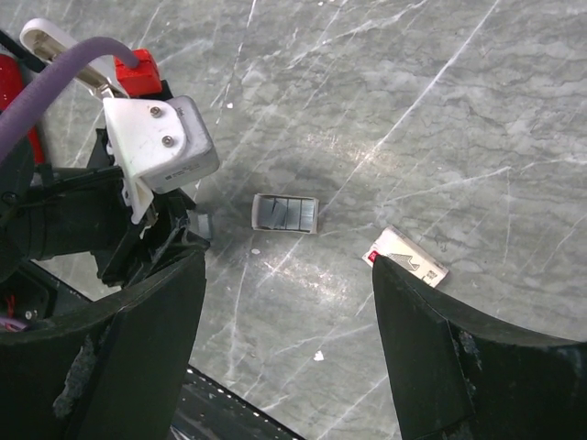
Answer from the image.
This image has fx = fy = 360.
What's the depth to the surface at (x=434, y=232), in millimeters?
~273 mm.
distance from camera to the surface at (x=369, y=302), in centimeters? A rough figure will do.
~29 cm.
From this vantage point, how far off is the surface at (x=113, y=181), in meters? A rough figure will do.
~0.23 m.
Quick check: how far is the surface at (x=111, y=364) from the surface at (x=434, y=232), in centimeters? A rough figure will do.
~24 cm.
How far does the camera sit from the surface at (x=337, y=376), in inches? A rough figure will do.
~12 in.
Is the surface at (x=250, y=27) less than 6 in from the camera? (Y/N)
N.
